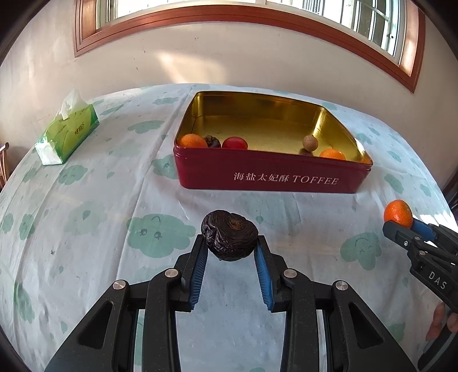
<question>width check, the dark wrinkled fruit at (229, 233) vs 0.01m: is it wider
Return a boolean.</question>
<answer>true</answer>
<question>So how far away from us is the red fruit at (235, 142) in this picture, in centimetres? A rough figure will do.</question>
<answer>I'd estimate 20cm.</answer>
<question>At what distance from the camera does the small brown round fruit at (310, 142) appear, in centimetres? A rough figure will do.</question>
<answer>Maybe 23cm.</answer>
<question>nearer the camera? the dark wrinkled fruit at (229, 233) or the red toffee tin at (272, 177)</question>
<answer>Pretty sure it's the dark wrinkled fruit.</answer>
